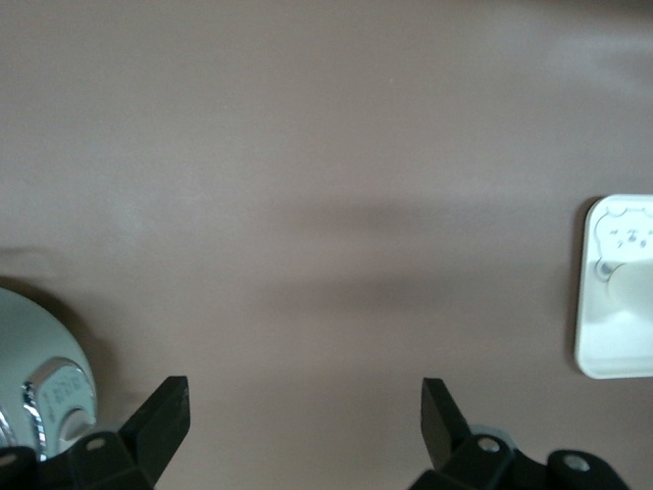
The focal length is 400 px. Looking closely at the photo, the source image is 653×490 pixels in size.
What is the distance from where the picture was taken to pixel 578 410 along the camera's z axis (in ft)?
1.614

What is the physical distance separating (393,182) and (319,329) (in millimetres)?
181

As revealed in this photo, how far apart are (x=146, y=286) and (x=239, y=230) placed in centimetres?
11.3

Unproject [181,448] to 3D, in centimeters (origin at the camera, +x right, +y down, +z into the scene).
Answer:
(-16.5, 22.1, 43.5)

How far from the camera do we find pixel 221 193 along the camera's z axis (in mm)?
413

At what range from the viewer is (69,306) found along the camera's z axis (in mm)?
405

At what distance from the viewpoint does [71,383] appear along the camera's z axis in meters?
0.344

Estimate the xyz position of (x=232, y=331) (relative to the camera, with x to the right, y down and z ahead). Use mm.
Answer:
(-106, 89, 429)

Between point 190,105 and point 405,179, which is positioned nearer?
point 190,105

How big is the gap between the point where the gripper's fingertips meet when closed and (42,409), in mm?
266

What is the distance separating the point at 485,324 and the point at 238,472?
331mm

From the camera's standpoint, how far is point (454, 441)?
0.371 feet

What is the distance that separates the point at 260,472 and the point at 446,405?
1.309 ft

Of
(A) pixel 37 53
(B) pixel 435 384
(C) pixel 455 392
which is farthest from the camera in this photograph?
(C) pixel 455 392

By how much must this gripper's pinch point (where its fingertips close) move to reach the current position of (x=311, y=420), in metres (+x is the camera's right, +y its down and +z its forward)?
(-0.010, 0.132, 0.285)

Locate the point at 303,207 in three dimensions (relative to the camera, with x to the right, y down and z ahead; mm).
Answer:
(-28, -45, 425)

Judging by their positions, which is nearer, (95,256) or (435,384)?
(435,384)

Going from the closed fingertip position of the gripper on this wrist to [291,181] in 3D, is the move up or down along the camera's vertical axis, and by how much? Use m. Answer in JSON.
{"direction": "up", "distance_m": 0.135}

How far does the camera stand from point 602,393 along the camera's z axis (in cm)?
49.4

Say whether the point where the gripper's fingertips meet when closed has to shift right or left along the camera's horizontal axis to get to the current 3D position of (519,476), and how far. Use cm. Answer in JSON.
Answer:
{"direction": "right", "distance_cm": 5.8}

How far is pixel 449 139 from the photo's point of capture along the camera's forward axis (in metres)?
0.437

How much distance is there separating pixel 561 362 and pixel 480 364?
0.107m

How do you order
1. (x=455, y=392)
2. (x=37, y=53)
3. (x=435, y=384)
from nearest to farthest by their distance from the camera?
(x=435, y=384)
(x=37, y=53)
(x=455, y=392)

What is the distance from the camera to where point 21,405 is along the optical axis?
0.297 metres

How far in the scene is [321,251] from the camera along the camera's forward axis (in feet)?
1.416

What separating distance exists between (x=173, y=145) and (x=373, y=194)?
21.5cm

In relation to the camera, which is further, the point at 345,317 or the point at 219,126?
the point at 345,317
